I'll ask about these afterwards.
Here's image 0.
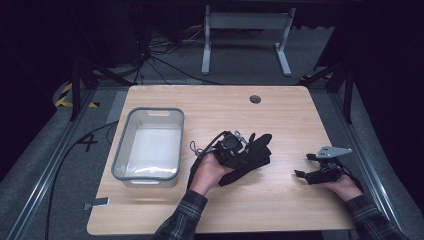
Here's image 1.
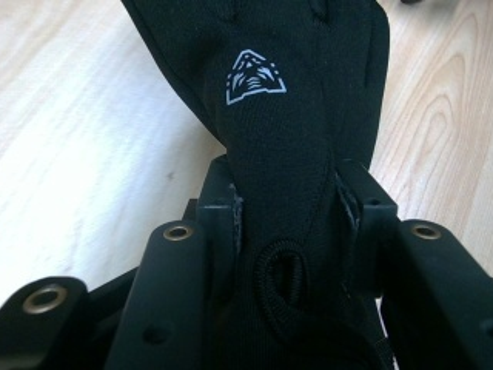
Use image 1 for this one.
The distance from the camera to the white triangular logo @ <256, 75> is 0.096 m.
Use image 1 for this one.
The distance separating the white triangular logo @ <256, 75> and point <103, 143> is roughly 0.109 m.
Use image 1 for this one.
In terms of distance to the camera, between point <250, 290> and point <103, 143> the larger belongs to point <103, 143>.
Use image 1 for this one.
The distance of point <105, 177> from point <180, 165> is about 0.037 m.
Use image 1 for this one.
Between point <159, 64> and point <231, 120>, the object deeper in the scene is point <159, 64>.
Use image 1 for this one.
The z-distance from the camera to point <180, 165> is 0.174 m.
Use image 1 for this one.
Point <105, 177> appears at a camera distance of 0.168 m.
